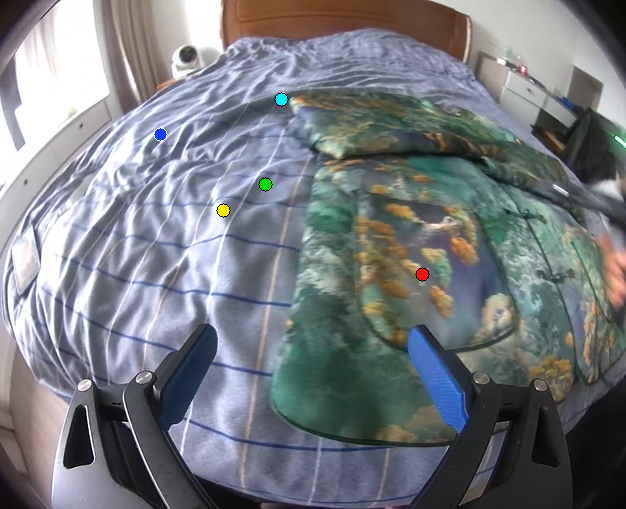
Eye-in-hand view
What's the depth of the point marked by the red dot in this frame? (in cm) Looks like 16.4 cm.
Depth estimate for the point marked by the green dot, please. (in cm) Somewhere near 25.0 cm.
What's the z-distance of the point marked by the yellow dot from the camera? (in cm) Somewhere near 21.7 cm.
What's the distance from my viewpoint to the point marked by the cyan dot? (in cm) It's roughly 37.4 cm from the lens.
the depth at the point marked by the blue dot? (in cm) I'd say 35.3 cm.
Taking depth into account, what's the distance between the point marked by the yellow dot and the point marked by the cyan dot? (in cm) Around 29.7 cm, point to point.
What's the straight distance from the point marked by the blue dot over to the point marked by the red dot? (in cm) It comes to 48.7 cm.
